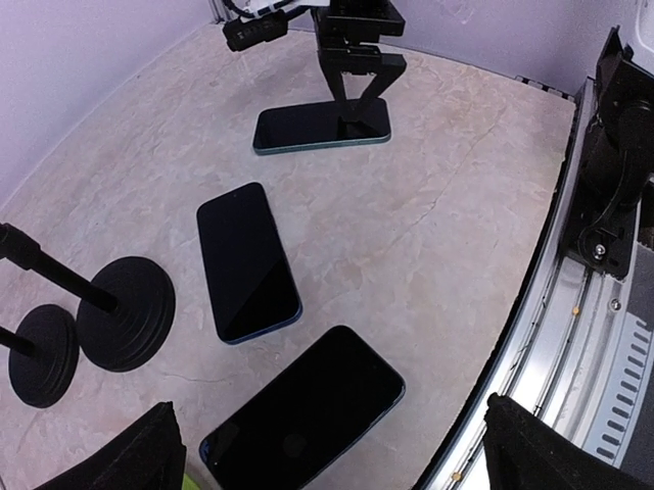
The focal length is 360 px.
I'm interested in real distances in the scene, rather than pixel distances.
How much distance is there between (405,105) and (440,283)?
0.22 m

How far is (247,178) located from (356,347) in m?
0.21

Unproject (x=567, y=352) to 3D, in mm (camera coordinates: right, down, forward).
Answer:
(177, 79, 218)

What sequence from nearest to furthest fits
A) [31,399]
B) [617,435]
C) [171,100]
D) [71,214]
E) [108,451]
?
1. [108,451]
2. [617,435]
3. [31,399]
4. [71,214]
5. [171,100]

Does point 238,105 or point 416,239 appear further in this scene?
point 238,105

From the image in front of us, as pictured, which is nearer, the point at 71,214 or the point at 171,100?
the point at 71,214

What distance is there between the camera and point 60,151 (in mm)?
486

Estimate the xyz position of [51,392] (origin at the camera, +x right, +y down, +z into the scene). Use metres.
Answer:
(-0.263, 0.140, 0.253)

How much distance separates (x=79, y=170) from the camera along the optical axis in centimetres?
44.0

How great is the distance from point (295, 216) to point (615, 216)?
0.962 ft

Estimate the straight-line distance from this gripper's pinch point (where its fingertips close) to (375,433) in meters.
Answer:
0.15

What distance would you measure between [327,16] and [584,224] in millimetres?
272

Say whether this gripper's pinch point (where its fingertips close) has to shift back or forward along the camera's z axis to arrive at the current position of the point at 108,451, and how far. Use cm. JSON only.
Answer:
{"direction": "back", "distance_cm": 3.1}

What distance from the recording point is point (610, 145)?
22.6 centimetres

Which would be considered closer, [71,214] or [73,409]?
[73,409]

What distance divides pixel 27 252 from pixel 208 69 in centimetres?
43.6

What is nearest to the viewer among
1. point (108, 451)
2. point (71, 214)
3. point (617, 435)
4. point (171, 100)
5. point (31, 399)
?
point (108, 451)

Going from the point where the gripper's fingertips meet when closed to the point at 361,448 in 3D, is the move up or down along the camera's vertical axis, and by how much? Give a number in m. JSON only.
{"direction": "down", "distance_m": 0.085}

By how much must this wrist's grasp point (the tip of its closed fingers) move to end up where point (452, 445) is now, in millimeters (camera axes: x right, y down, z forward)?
(81, 82, 111)

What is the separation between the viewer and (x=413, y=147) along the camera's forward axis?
347 mm

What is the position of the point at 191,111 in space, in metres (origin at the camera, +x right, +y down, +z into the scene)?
(-0.188, -0.185, 0.452)

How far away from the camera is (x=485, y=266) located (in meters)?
0.27

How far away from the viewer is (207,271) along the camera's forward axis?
11.76 inches

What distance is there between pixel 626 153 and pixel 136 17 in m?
0.78

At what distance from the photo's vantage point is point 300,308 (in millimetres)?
272

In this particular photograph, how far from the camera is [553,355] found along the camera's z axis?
0.22 m

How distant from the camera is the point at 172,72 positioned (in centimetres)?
53.6
